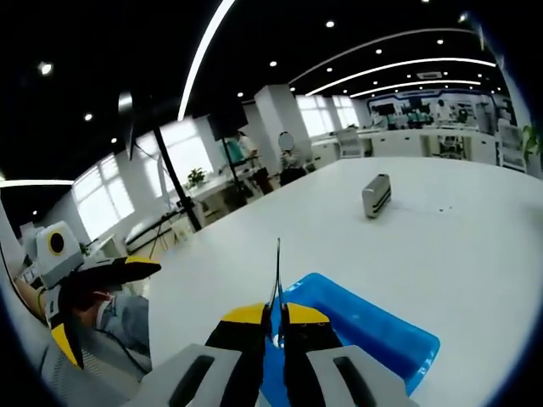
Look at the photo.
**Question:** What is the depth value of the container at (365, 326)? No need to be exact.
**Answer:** It's roughly 14 cm from the lens.

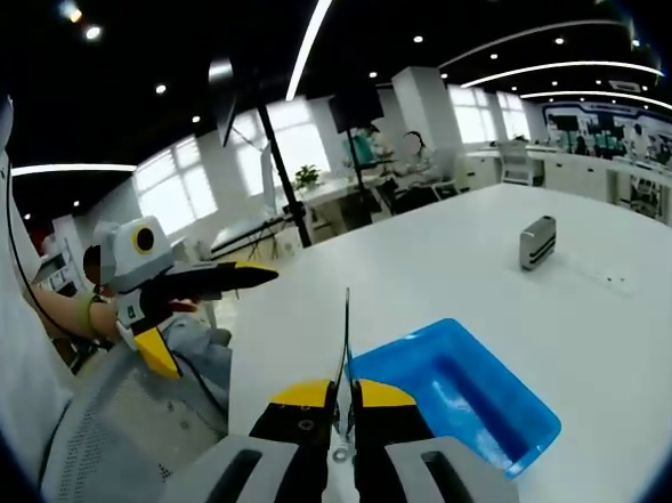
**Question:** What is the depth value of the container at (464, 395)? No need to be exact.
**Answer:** It's roughly 18 cm from the lens.

